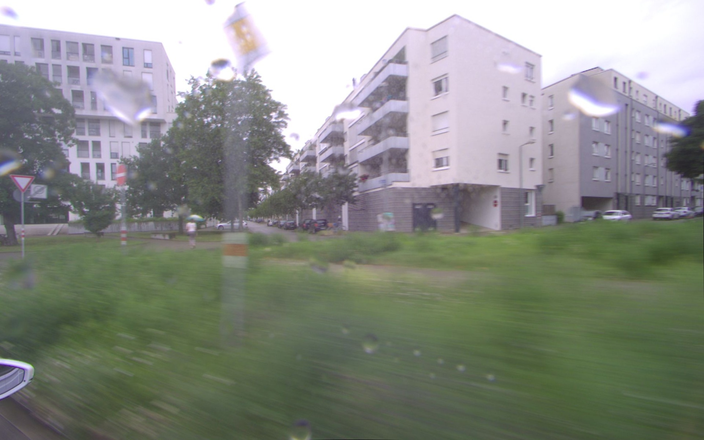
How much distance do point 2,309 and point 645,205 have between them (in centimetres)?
6721

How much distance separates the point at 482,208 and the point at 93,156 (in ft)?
169

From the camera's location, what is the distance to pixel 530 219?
1301 inches

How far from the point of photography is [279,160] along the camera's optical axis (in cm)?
3596

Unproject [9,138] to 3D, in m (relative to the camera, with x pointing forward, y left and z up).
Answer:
(23.87, 22.72, 5.61)

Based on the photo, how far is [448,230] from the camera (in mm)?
29859

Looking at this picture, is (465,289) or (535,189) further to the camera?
(535,189)

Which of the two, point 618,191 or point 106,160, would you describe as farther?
point 106,160

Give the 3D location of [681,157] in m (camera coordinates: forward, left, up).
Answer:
(22.69, -20.74, 4.23)

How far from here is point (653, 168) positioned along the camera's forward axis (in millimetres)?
53682

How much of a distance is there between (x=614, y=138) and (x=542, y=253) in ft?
154

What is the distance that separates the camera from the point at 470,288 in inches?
193

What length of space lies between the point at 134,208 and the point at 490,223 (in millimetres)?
34315

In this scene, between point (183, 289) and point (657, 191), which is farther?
point (657, 191)

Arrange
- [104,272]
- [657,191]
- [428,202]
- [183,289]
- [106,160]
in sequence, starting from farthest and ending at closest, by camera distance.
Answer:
[657,191]
[106,160]
[428,202]
[104,272]
[183,289]

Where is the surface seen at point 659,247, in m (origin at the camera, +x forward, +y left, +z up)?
(7.60, -6.47, -0.42)

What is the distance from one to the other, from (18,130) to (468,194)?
35.3m

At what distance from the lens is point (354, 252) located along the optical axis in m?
11.4

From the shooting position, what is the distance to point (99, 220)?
24.9 meters

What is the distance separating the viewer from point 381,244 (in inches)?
449

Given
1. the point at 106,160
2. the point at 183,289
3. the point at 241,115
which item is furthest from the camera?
the point at 106,160

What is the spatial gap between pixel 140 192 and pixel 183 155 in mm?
7169

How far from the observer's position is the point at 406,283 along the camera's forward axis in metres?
5.35
